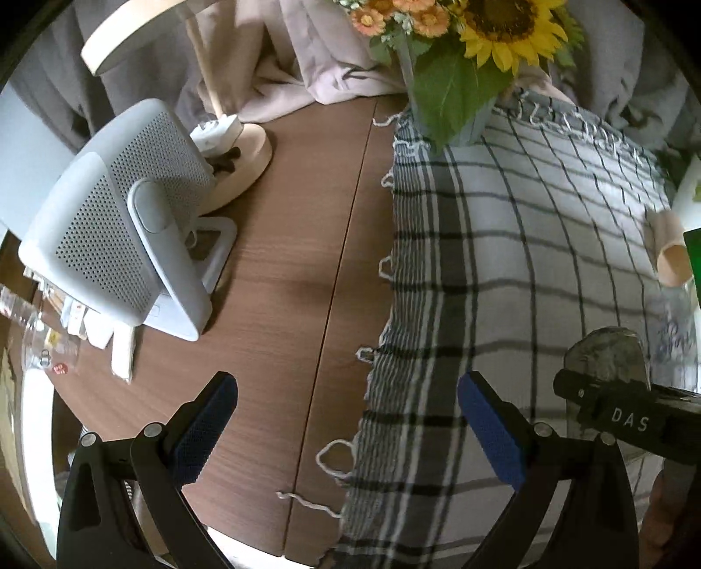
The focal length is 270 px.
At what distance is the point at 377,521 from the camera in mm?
145

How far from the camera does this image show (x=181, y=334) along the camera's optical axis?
221 millimetres

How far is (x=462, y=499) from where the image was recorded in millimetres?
141

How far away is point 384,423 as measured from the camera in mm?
176

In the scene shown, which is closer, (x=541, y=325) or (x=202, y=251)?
(x=541, y=325)

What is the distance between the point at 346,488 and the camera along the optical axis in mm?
161

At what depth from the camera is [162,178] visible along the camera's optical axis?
0.467 feet

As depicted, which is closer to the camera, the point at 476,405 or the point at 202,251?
the point at 476,405

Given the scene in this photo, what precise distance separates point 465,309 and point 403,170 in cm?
16.9

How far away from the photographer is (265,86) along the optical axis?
1.183 ft

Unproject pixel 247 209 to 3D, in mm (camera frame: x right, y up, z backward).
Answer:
(-116, 102, -287)

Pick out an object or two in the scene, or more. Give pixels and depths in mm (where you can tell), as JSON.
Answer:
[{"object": "white fan", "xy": [123, 219], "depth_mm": 121}, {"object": "cup", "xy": [607, 355]}, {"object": "wooden table", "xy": [285, 285], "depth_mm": 238}]

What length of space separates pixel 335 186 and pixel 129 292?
0.23 meters

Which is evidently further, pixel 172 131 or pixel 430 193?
pixel 430 193

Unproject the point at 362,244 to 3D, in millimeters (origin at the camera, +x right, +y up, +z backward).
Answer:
(13, 48, -242)

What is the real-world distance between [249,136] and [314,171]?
4.59 inches

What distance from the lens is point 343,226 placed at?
0.25m

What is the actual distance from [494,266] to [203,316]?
25.4 cm
